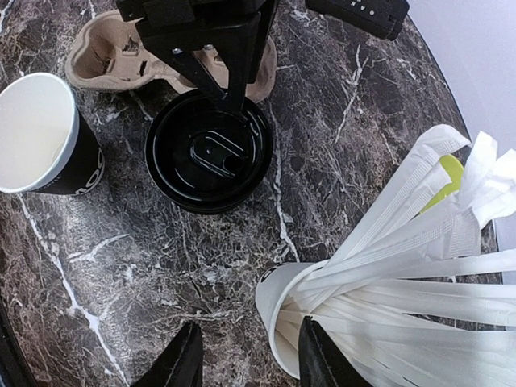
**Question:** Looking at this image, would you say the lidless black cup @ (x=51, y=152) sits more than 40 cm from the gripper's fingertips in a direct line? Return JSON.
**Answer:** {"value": false}

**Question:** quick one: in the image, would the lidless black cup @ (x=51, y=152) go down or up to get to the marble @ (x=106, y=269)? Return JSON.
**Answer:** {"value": "down"}

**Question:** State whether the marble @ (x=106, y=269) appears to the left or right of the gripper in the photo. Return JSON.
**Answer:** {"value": "left"}

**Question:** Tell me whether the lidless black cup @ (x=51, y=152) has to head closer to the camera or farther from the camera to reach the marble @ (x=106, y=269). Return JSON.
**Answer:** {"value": "farther"}

